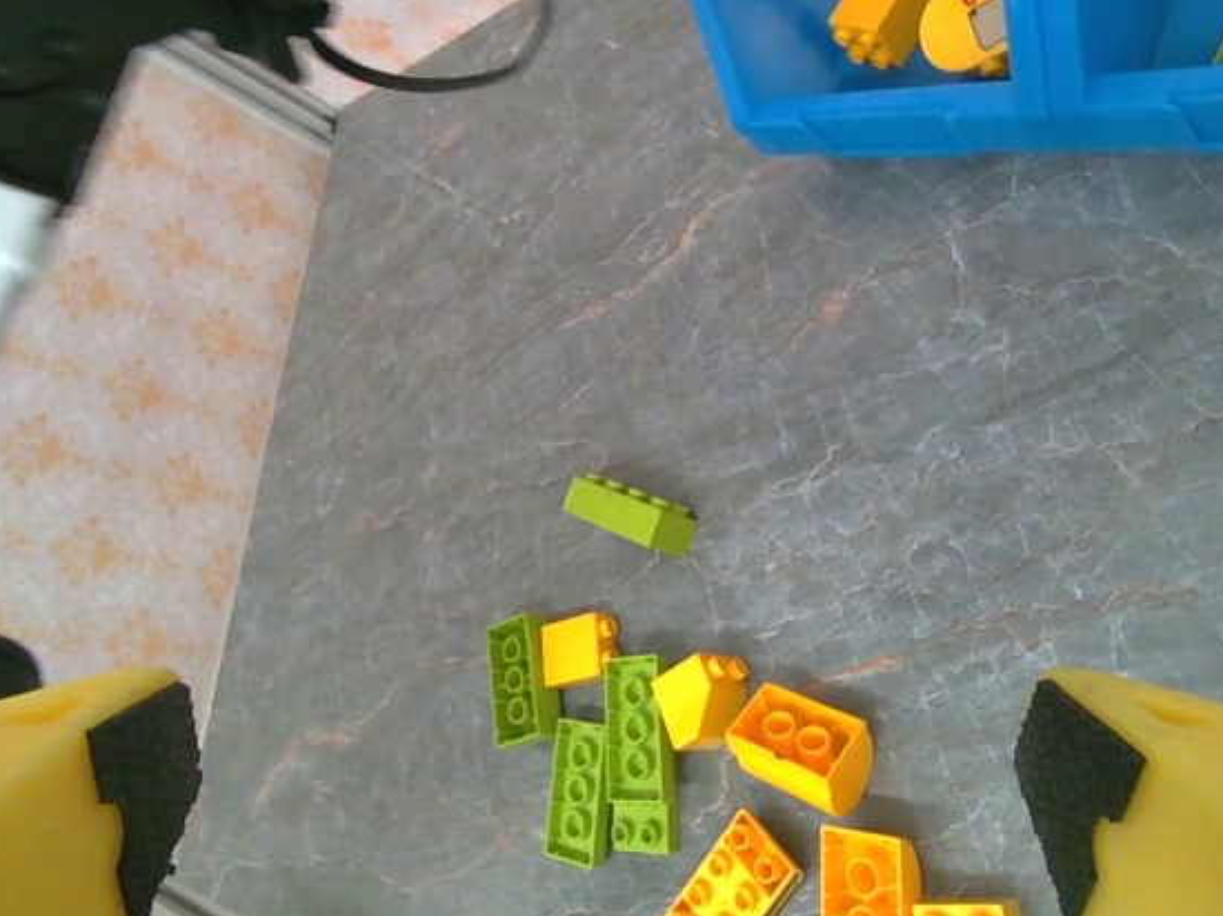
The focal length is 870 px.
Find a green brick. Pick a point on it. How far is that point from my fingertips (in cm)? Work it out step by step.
Where the fingertips would meet: pixel (606, 708), depth ≈ 9.3 cm
Green brick: pixel (528, 705), depth ≈ 45.3 cm
Forward = object depth - fingertip depth = 45.3 - 9.3 = 36.0 cm
Right of the fingertips ≈ -3.9 cm
Down from the fingertips ≈ 13.4 cm
Total distance = √(forward² + right² + down²) = √(36.0² + (-3.9)² + 13.4²) = 38.6 cm
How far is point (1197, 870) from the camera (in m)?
0.067
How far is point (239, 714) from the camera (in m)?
0.667
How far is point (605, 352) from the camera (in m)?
0.522
